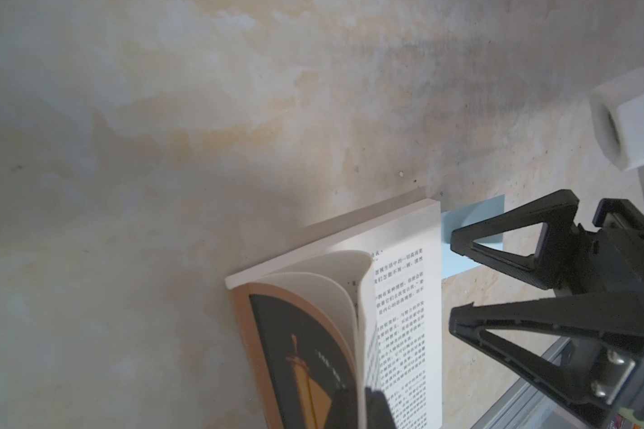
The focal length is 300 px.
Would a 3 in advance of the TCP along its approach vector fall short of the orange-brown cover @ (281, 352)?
no
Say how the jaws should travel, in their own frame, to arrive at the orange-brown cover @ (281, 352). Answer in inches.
left by 1.2, down by 1.2, forward by 1.6
